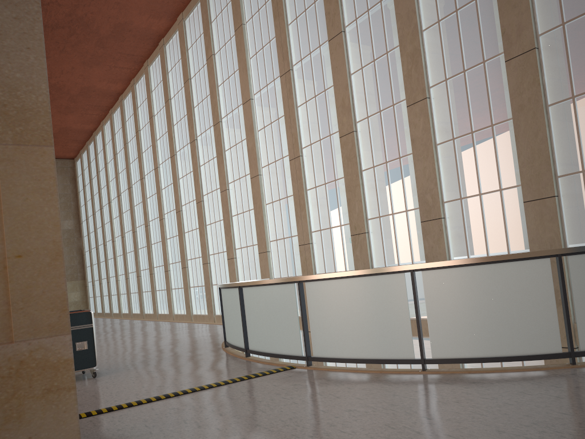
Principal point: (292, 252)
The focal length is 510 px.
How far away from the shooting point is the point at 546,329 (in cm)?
764

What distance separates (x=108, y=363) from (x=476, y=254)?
10.3 meters

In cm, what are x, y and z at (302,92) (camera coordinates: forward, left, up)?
(1987, -39, 630)

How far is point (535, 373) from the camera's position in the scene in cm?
738

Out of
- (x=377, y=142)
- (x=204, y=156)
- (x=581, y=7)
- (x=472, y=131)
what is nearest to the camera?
(x=581, y=7)

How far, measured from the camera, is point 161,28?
30.4 metres

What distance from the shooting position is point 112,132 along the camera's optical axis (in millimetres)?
42864

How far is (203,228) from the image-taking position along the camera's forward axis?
2838 cm

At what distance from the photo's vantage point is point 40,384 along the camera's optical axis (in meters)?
5.28

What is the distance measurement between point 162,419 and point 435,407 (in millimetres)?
3718

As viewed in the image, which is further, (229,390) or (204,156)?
(204,156)

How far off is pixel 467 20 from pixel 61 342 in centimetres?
1288

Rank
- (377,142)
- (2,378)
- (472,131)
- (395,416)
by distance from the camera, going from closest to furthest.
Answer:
(2,378)
(395,416)
(472,131)
(377,142)

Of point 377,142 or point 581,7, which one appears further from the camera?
point 377,142

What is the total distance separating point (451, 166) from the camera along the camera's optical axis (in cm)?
1419

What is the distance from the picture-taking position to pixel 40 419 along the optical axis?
17.2ft

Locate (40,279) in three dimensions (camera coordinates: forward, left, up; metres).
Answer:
(5.38, 2.68, -0.28)

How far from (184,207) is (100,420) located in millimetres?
24305

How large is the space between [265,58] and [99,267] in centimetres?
3492

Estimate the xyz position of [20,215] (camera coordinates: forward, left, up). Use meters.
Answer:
(5.34, 2.87, 0.39)

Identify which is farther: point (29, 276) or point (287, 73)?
point (287, 73)

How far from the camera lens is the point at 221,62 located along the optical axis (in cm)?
2541

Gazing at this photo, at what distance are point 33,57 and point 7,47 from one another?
0.26 meters
